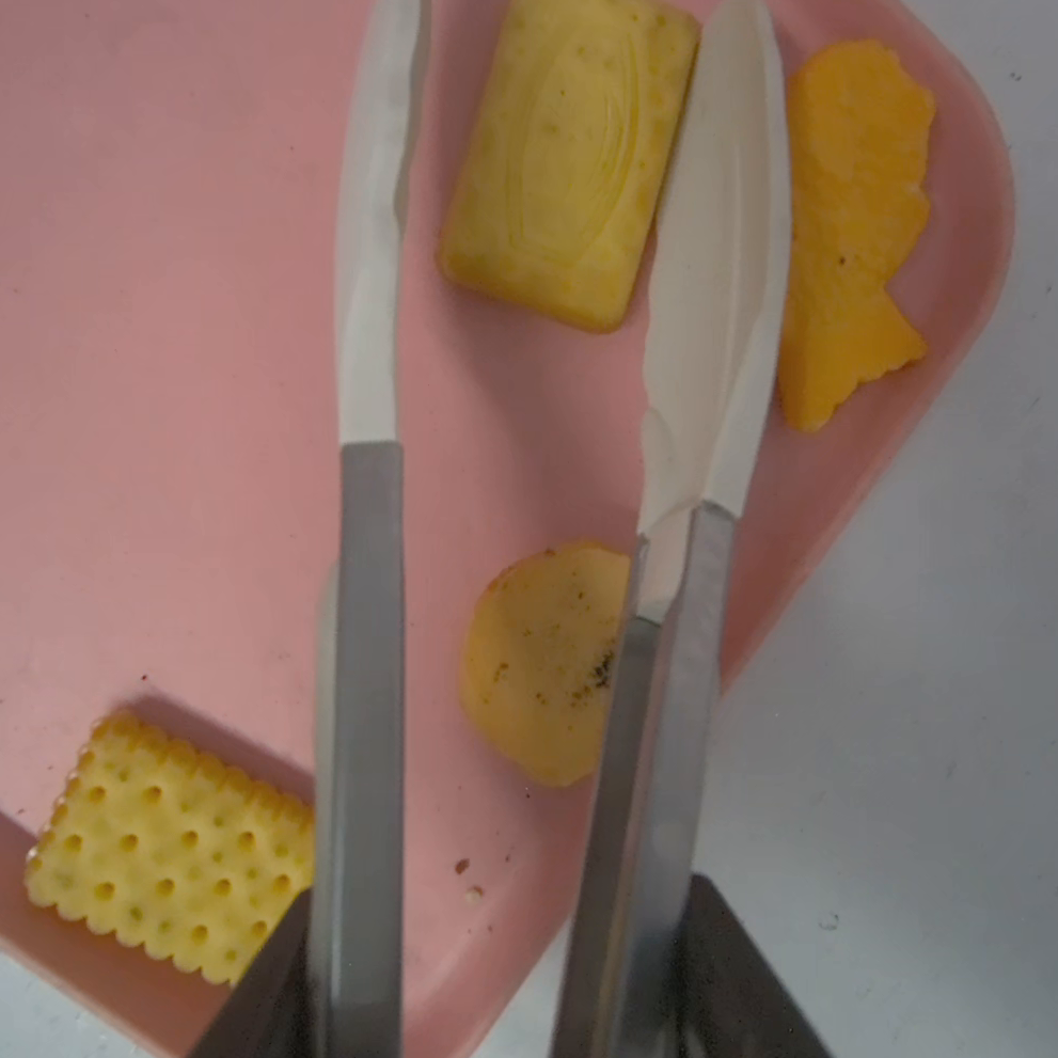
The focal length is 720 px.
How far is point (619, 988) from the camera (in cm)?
7.3
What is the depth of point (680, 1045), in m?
0.075
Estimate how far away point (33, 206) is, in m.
0.131
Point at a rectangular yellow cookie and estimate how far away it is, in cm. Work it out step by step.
Position in the image: (558, 186)
Endpoints: (477, 118), (664, 172)
Size in the image = sqrt((664 - 477)**2 + (172 - 118)**2) = 195 px
True size ~ 3.6 cm
Distance = focal length * true size / size in the image = 720 * 3.6 / 195 = 13.3 cm
